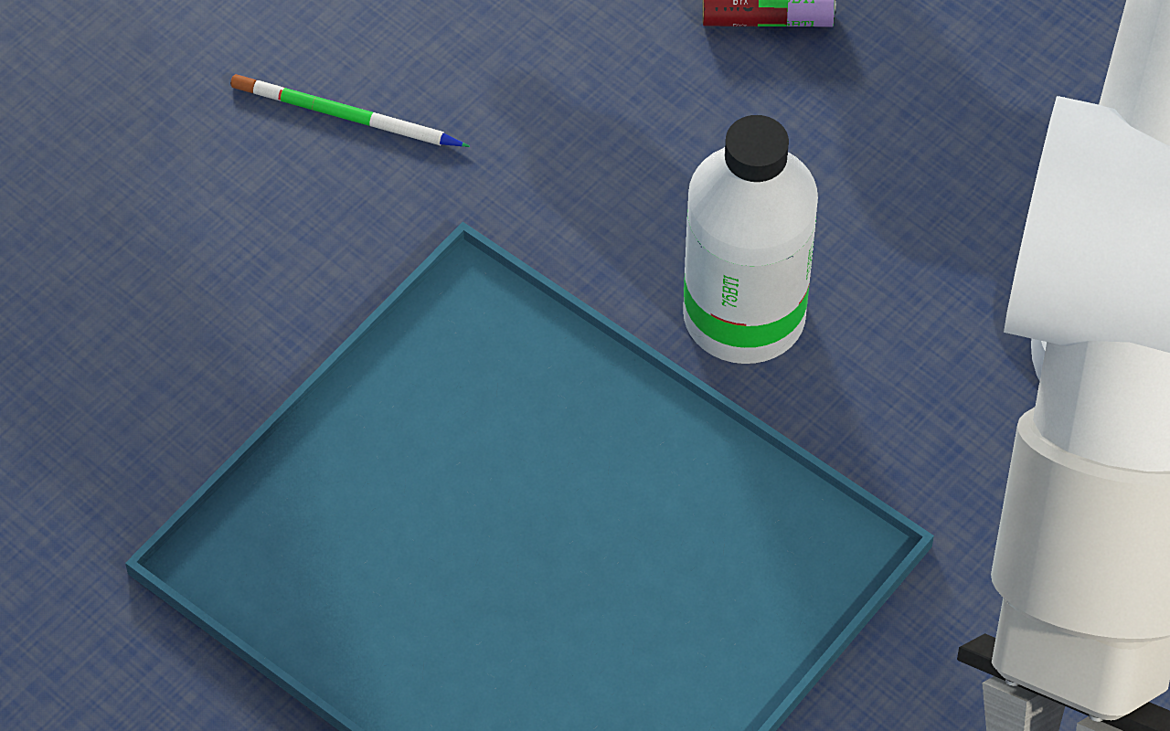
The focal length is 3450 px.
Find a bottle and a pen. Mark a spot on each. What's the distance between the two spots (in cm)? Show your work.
Bottle: pixel (749, 245), depth ~ 165.3 cm
Pen: pixel (344, 111), depth ~ 181.7 cm
Difference in the image plane ~ 21.9 cm
Depth difference = 181.7 - 165.3 = 16.4 cm
Total distance = sqrt(difference in the image plane**2 + depth difference**2) = sqrt(21.9**2 + 16.4**2) = 27.4 cm
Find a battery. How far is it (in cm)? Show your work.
Location: (769, 13)
Opposite edges: (702, 13), (835, 13)
Apparent size = 835 - 702 = 133 px
True size ~ 7.1 cm
Distance = focal length * true size / apparent size = 3450 * 7.1 / 133 = 184.2 cm
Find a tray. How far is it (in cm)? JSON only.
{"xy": [525, 528], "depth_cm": 168.7}
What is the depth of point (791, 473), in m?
1.704
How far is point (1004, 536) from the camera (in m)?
1.186
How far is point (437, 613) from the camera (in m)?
1.662
